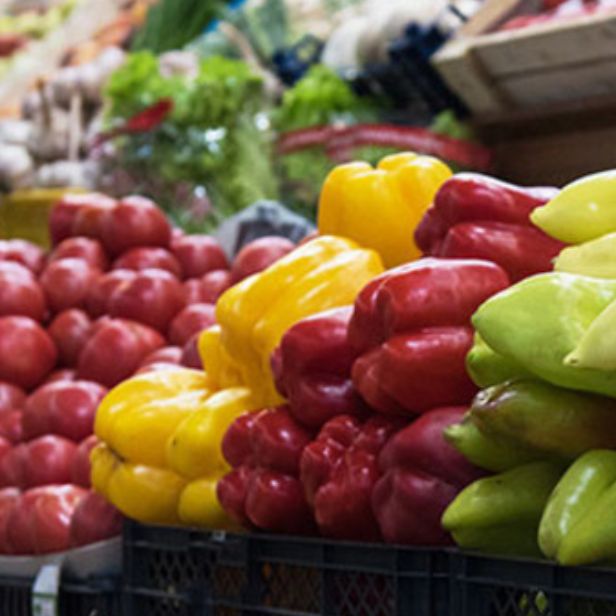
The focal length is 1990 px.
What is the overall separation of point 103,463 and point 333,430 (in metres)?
0.62

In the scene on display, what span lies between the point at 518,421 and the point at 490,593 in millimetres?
174

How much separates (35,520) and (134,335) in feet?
1.56

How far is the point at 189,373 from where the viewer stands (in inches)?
106

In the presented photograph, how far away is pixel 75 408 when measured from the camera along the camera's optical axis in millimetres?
3097

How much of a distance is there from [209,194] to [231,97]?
237mm

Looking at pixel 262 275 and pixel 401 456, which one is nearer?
pixel 401 456

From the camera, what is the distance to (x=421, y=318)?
1.99m

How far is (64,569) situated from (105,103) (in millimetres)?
2503

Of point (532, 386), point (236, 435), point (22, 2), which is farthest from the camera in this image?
point (22, 2)

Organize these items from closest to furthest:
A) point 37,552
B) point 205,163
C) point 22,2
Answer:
point 37,552 → point 205,163 → point 22,2

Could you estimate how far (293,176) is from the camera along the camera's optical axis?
4138 millimetres

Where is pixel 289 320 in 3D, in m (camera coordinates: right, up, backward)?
(-0.02, -0.02, -2.32)

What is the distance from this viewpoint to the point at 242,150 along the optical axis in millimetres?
4287

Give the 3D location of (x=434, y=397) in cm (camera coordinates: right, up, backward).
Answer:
(13, -9, -200)

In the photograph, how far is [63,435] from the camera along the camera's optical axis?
310cm

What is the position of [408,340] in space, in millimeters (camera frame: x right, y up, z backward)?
(99, -33, -1982)

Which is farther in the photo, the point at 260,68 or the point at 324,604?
the point at 260,68

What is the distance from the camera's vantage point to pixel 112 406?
261cm

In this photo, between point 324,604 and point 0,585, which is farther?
point 0,585

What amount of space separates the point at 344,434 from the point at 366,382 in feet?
0.29

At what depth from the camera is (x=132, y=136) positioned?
4.35 meters

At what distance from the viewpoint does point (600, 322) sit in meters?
1.72
